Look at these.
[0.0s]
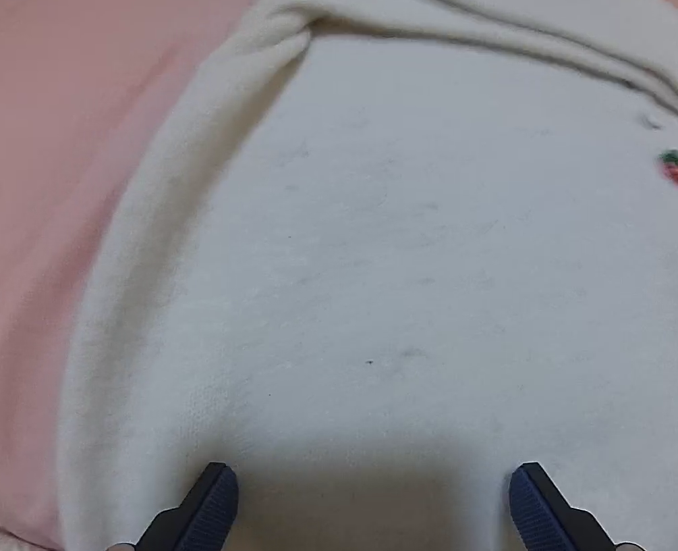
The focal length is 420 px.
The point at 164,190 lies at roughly 0.139 m from the camera.
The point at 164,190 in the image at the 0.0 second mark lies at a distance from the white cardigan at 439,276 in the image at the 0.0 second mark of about 0.101 m.
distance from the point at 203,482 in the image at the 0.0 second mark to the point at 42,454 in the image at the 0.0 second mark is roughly 0.074 m
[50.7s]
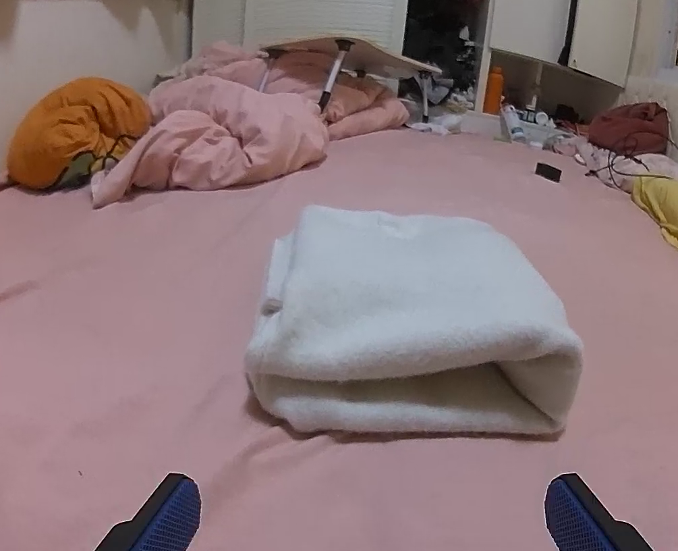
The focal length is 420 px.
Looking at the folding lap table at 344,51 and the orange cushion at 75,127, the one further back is the folding lap table.
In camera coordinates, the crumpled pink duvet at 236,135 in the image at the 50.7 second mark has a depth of 0.734 m.
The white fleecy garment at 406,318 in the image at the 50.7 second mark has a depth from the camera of 0.253 m.
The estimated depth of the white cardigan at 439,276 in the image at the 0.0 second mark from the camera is 0.134 m.
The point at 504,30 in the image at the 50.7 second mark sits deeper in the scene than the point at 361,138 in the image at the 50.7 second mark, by 0.218 m.
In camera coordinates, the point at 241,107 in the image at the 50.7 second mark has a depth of 0.749 m.
